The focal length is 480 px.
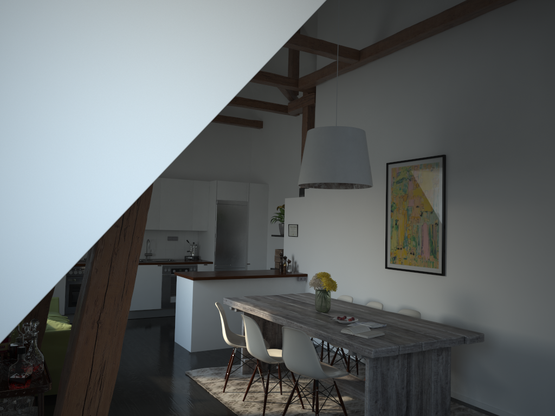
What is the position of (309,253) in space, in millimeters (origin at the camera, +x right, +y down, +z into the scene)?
(448, 637, 6682)

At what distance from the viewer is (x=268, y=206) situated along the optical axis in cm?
907

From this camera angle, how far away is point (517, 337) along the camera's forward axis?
3996mm

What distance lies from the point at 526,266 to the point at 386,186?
70.5 inches

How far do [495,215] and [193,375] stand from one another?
332 centimetres

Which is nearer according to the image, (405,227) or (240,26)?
(240,26)

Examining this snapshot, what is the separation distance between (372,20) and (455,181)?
2.37 metres

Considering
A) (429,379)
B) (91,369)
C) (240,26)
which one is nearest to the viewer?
(240,26)

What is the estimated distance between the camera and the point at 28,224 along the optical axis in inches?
40.5

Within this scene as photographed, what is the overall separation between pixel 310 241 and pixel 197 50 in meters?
5.56

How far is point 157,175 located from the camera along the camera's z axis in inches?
46.2

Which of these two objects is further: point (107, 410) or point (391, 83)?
point (391, 83)

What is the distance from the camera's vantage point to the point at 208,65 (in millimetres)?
1248

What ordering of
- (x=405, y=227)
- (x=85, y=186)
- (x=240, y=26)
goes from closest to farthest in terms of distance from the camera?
(x=85, y=186), (x=240, y=26), (x=405, y=227)

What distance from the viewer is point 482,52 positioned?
4.41 meters

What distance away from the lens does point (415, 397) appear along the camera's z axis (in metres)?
3.58

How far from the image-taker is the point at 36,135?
3.42 ft

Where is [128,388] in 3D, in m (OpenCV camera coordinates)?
(-1.41, 1.70, 4.54)

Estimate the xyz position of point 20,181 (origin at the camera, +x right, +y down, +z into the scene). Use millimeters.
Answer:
(-548, -57, 1024)

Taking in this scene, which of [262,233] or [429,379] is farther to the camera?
[262,233]

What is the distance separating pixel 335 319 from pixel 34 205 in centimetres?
321

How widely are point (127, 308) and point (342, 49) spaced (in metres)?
4.49

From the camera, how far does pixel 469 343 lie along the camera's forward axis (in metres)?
3.58
